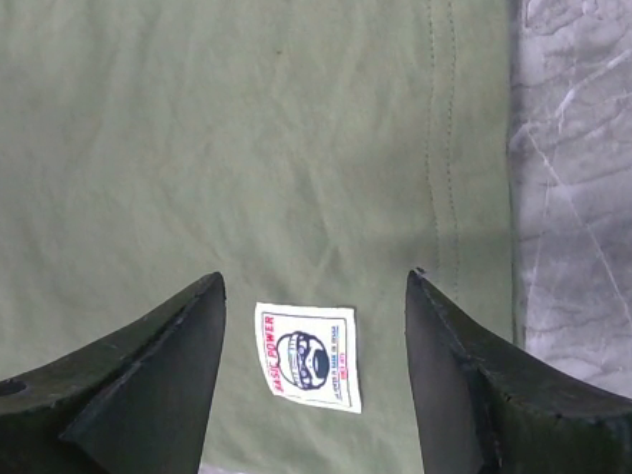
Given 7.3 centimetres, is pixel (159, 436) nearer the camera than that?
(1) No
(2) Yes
1
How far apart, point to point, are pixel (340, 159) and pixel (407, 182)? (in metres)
0.024 metres
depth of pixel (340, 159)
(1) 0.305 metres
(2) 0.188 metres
2
